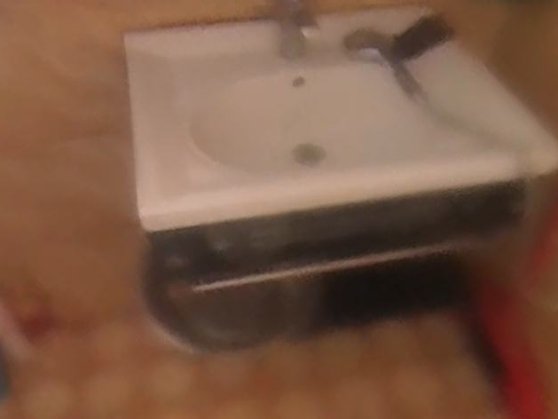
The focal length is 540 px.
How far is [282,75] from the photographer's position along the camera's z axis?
3.206 feet

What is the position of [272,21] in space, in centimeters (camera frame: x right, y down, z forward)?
(-1.1, -34.2, 98.6)

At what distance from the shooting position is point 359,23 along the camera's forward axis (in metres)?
0.99

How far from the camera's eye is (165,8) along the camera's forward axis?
3.360 ft

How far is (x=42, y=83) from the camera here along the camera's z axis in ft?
3.64

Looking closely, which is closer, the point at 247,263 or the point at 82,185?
the point at 247,263

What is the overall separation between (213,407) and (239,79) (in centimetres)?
77.9

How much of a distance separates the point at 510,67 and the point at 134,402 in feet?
3.67

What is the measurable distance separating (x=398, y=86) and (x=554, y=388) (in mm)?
760

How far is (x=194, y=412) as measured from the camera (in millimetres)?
1302

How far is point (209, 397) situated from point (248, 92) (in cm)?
75.4

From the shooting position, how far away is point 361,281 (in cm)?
107.2

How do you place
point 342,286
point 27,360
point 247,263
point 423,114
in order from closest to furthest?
point 247,263, point 423,114, point 342,286, point 27,360

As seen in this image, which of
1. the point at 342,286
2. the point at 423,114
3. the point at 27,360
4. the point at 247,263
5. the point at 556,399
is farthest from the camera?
the point at 27,360

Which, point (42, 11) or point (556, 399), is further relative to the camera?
point (556, 399)

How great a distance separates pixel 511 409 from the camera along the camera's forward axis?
1.27 m

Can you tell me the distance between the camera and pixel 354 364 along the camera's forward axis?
1.34m

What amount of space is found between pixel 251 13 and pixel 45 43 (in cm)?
40.0

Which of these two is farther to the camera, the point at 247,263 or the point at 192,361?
the point at 192,361

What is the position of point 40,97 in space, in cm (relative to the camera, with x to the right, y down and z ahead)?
(-50.2, -23.6, 113.3)

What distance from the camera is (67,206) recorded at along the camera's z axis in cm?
131.8

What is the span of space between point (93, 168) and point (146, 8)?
1.456 ft

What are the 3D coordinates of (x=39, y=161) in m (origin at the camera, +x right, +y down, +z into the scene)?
(-0.549, -0.111, 1.237)
